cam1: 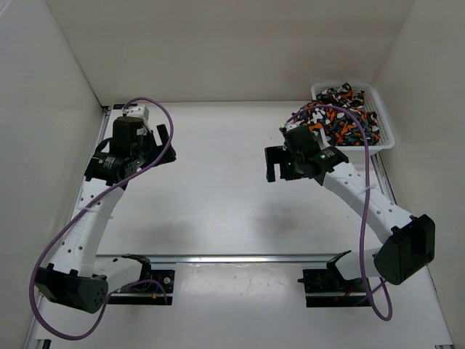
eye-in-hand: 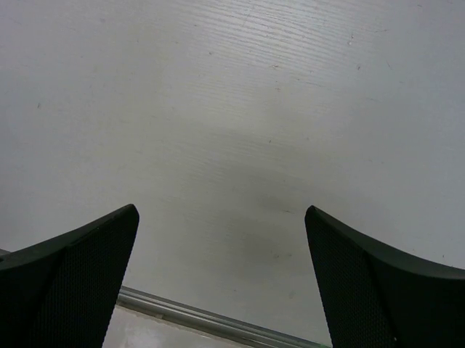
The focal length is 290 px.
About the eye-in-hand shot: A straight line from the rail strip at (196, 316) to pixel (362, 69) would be 34.0 cm long.
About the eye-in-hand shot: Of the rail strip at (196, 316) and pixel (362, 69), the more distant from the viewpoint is the rail strip at (196, 316).
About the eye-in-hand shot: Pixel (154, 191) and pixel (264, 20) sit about 21.0 cm from each other.
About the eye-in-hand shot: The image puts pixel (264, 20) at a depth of 26.5 cm.
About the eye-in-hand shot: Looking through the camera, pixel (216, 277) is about 34.3 cm away.
